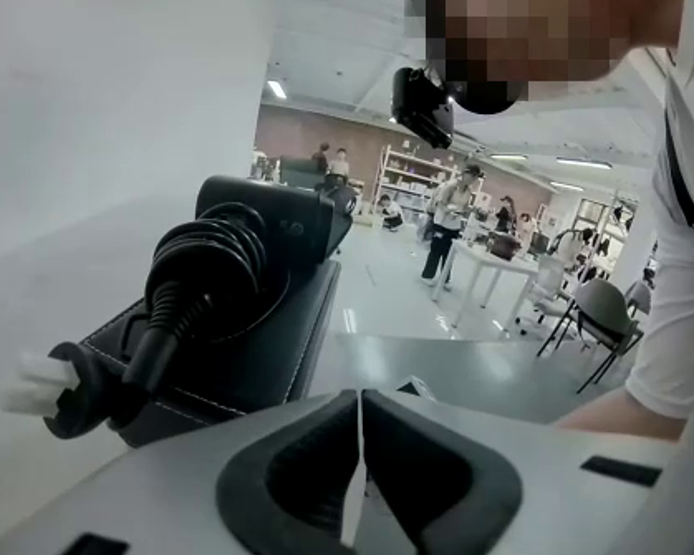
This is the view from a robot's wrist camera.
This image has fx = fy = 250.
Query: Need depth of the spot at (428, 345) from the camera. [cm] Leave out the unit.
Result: 160.5
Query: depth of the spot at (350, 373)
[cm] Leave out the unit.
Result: 124.8
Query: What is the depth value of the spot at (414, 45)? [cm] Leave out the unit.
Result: 195.2
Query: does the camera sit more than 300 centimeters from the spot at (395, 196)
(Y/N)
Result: Y
